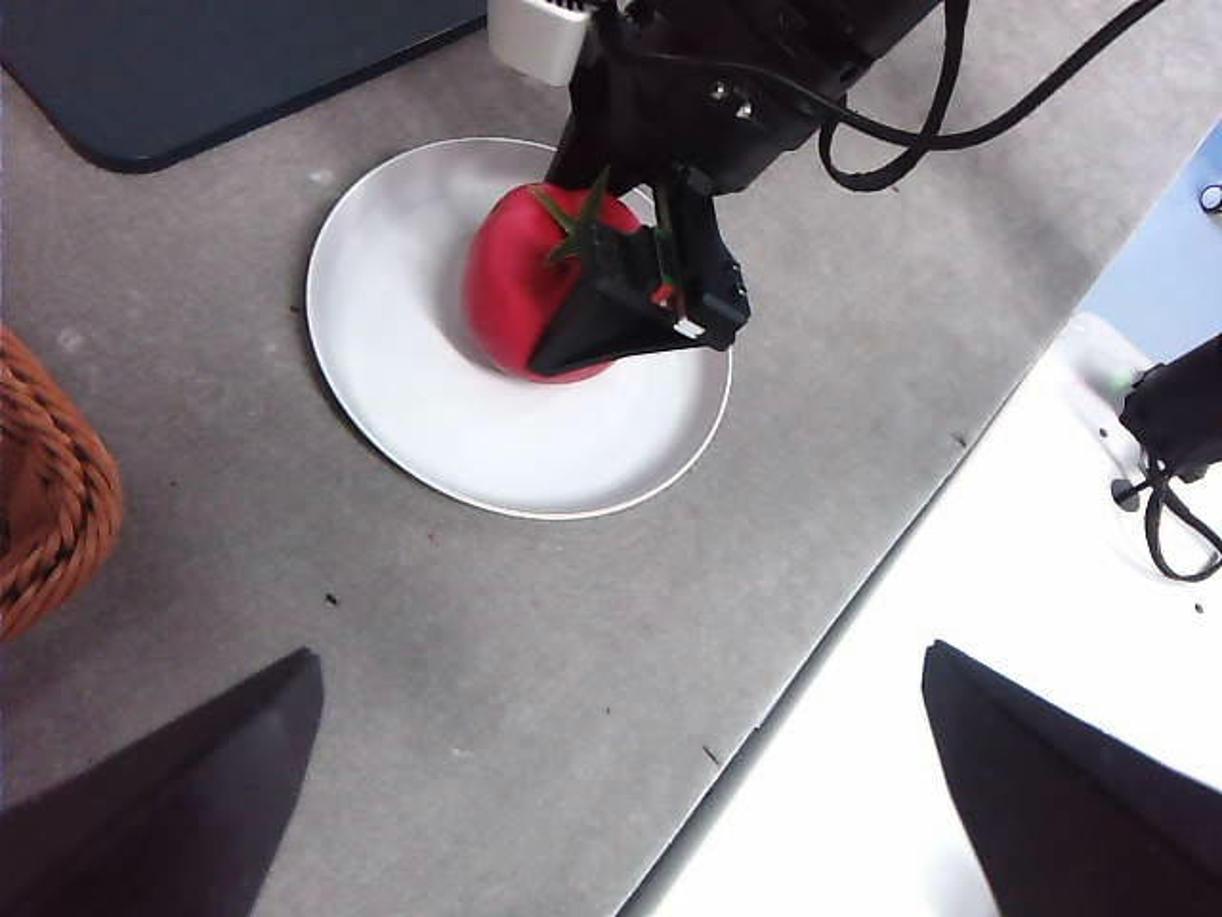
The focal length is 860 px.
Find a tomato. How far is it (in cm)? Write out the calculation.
Pixel: (516, 291)
Edges: (517, 188), (543, 381)
Apparent size = sqrt((543 - 517)^2 + (381 - 188)^2) = 195 px
True size ≈ 7.6 cm
Depth = focal length * true size / apparent size = 860 * 7.6 / 195 = 33.5 cm
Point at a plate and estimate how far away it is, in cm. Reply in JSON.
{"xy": [516, 447], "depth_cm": 36.5}
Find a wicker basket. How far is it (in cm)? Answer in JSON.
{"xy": [62, 497], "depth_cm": 24.4}
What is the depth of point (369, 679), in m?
0.31
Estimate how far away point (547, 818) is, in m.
0.32
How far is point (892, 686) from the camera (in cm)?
38.7
